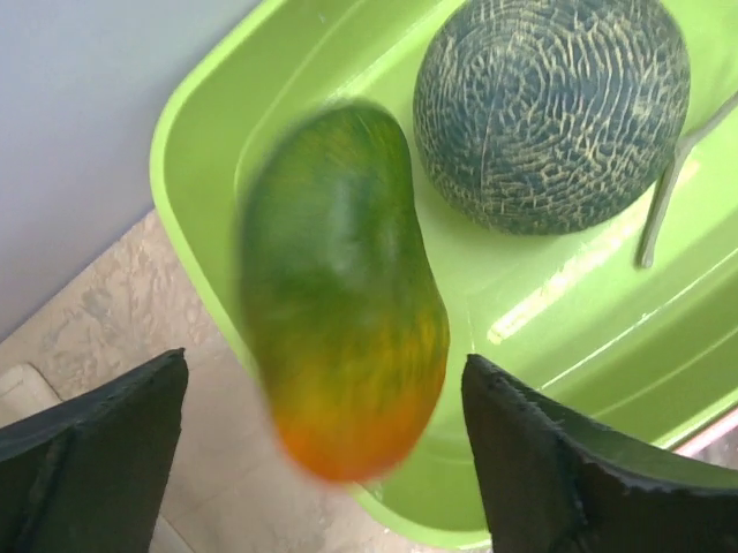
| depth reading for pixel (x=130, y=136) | 26.8 cm |
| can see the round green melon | YES |
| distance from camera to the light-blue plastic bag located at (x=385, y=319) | can't see any light-blue plastic bag |
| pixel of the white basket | not found |
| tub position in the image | (x=202, y=196) |
